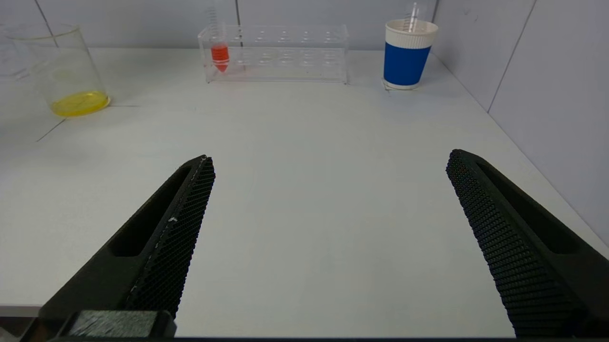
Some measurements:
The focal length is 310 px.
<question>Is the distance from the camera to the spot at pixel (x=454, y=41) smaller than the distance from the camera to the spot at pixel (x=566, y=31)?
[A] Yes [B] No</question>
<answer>[B]</answer>
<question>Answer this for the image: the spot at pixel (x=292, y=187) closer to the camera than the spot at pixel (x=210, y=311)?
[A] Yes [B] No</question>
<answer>[B]</answer>
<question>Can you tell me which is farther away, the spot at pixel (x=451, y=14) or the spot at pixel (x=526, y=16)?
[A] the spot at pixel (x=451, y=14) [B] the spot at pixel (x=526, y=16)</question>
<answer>[A]</answer>
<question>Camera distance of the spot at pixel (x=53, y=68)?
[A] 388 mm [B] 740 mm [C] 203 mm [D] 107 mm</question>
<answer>[A]</answer>
